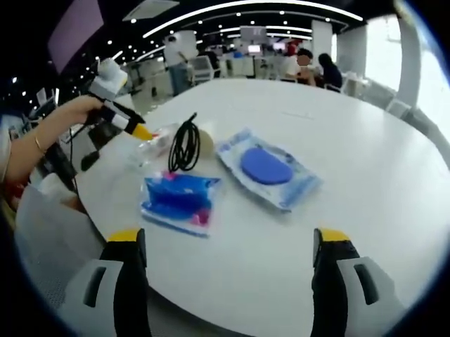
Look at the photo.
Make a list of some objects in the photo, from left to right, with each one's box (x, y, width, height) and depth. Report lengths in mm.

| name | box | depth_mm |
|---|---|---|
| clear plastic bag | [130, 123, 51, 44] | 340 |
| blue plastic packet | [141, 172, 79, 65] | 217 |
| black coiled cable | [168, 113, 32, 60] | 281 |
| white chair | [190, 55, 30, 29] | 2389 |
| beige tape roll | [199, 122, 15, 36] | 316 |
| wet wipes pack | [216, 128, 105, 84] | 252 |
| computer monitor | [248, 45, 14, 9] | 2445 |

